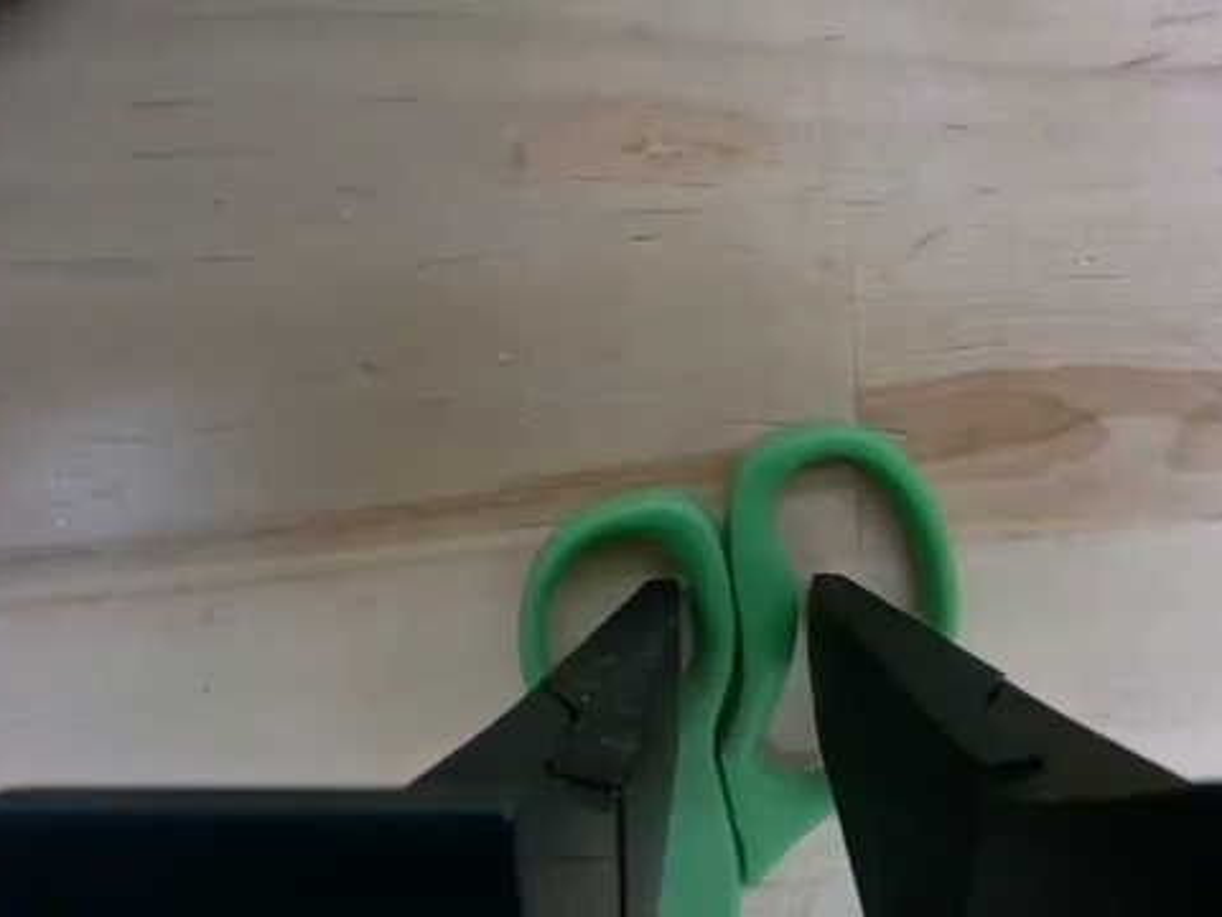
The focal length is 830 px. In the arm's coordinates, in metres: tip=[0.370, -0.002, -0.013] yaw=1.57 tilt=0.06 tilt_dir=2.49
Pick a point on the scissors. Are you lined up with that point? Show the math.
Scissors: at (749, 801)
Spot straight below the gripper: (745, 611)
Gap right in the image ≈ 0.001 m
Gap up in the image ≈ -0.029 m
Image right, in the arm's axes = (cos(yaw), sin(yaw)) = (cos(1.57), sin(1.57)) = (0.001, 1.000)
Image up, in the arm's axes = (-sin(yaw), cos(yaw)) = (-1.000, 0.001)
Move = gap right * image right + gap up * image up = 0.001 * (0.001, 1.000) + (-0.029) * (-1.000, 0.001) = (0.029, 0.001) m
Target = tip + move = (0.370, -0.002) + (0.029, 0.001) = (0.399, -0.001) m
Distance to move = sqrt(0.029^2 + 0.001^2) = 0.029 m
Lined up (within 0.02 m)? 0.029 >= 0.02, so no
